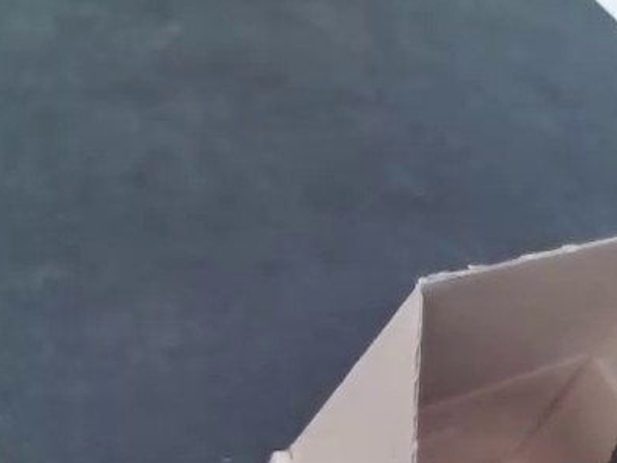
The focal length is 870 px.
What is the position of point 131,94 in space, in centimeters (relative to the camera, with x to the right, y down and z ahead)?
(-12.9, -10.1, 61.2)

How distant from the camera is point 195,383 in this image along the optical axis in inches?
17.56

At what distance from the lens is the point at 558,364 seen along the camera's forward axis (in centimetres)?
38.8

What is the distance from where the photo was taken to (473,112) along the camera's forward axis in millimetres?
696

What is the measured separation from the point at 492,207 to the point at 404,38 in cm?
22.3

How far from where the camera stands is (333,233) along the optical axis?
553mm

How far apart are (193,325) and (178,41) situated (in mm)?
290

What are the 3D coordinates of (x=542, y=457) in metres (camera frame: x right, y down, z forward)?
(0.127, 0.121, 0.445)

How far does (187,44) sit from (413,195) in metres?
0.22

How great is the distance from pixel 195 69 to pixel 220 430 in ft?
1.05

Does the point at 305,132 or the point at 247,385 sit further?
the point at 305,132

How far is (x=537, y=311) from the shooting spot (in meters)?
0.31

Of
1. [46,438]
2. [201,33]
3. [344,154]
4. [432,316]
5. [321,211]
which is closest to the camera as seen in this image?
[432,316]

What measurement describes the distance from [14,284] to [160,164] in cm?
14.1

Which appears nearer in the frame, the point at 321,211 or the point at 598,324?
the point at 598,324

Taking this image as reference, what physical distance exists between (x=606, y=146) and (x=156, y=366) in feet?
1.49

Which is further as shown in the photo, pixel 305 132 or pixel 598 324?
pixel 305 132

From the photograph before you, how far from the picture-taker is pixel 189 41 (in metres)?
0.68

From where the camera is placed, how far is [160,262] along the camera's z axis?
0.50m

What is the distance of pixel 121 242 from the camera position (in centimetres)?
50.7

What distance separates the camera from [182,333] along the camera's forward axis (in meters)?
0.47

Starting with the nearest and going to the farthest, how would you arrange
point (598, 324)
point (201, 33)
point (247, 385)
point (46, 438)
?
point (598, 324)
point (46, 438)
point (247, 385)
point (201, 33)

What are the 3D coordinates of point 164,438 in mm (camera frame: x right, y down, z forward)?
(-72, 102, 418)
